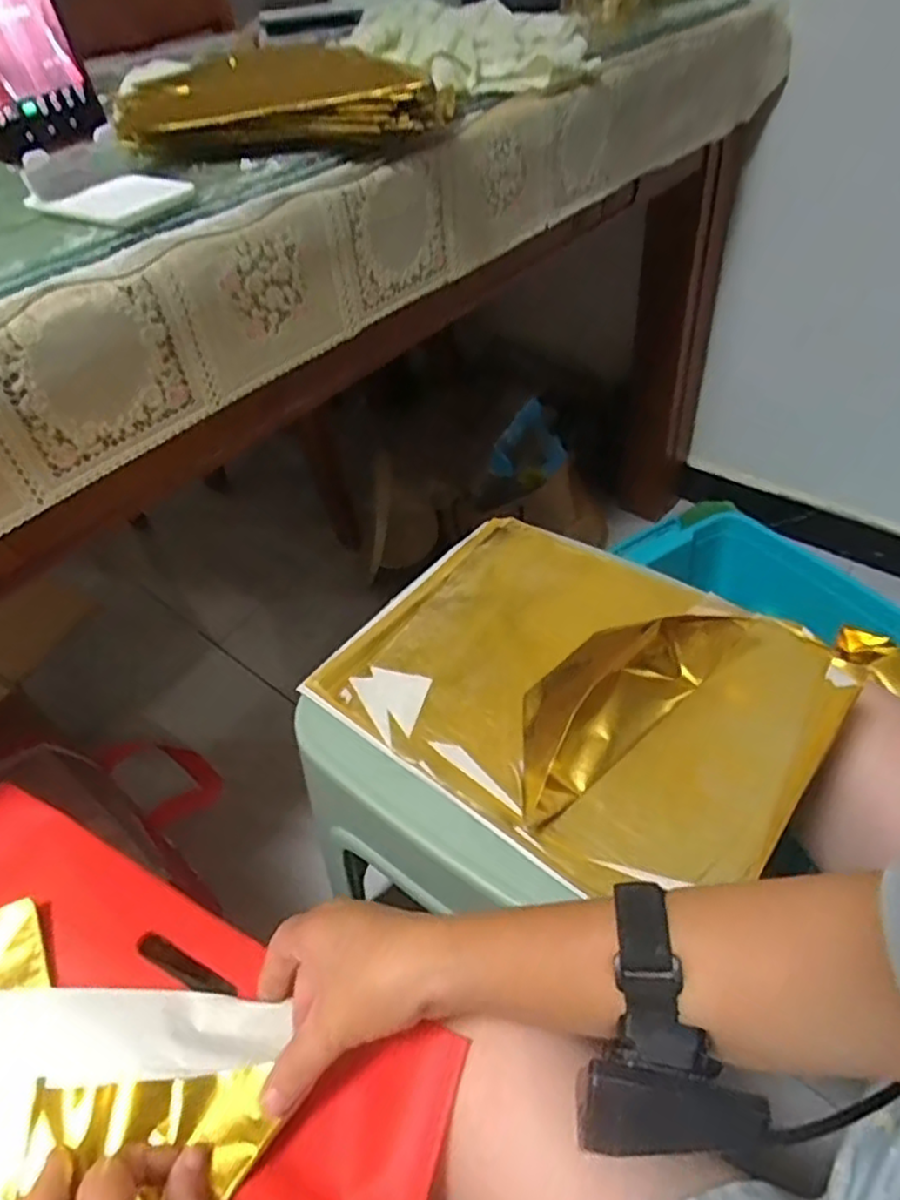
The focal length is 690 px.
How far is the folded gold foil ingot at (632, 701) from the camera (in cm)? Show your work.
Edges: (524, 819), (741, 621)
Actual size ~ 19.3 cm
Size in pixels = sqrt((741 - 524)**2 + (819 - 621)**2) = 294 px
Distance = focal length * actual size / size in pixels = 690 * 19.3 / 294 = 45.3 cm
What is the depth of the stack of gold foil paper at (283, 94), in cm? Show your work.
Edges: (113, 118), (453, 92)
Actual size ~ 25.4 cm
Size in pixels = sqrt((453 - 113)**2 + (118 - 92)**2) = 341 px
Distance = focal length * actual size / size in pixels = 690 * 25.4 / 341 = 51.4 cm
